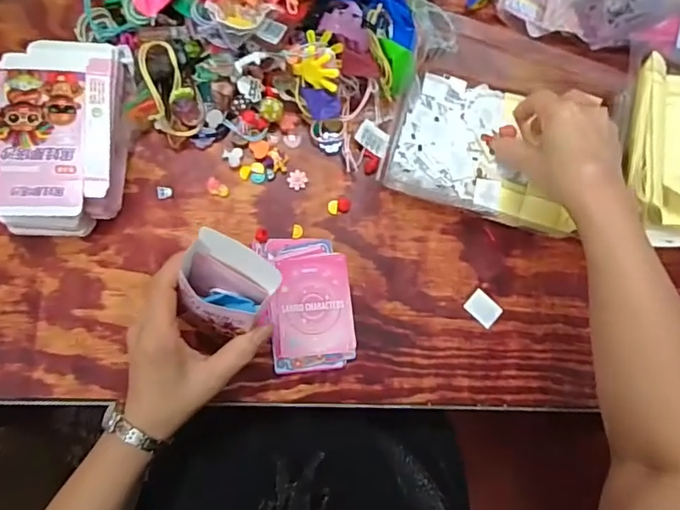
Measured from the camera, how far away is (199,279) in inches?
15.76

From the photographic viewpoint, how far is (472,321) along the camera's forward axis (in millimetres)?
498

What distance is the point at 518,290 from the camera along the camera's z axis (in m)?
0.506

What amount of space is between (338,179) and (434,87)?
13.2 centimetres

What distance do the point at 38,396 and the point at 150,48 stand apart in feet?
1.030

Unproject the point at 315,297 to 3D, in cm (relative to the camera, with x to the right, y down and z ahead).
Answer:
(-2.2, 3.9, 47.1)

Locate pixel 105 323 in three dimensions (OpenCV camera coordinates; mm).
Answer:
(-207, 61, 460)

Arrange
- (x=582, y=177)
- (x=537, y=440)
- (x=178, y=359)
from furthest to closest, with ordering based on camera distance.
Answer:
(x=537, y=440), (x=582, y=177), (x=178, y=359)

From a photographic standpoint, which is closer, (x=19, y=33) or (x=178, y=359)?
(x=178, y=359)

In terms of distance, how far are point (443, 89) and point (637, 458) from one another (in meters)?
0.357

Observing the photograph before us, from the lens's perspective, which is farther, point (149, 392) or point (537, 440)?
point (537, 440)

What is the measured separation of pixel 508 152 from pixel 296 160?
0.658ft

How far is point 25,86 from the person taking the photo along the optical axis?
42.4cm

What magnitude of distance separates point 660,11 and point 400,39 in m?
0.237

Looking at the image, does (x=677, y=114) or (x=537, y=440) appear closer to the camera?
(x=677, y=114)

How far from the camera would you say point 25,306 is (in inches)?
18.24

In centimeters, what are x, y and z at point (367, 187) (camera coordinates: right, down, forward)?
(2.7, -6.5, 50.8)

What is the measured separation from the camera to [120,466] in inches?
14.90

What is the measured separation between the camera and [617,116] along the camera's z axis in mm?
485

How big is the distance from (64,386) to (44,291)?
0.282 ft

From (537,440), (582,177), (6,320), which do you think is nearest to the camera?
(582,177)

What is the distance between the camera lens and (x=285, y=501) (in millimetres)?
322

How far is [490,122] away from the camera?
1.653 feet
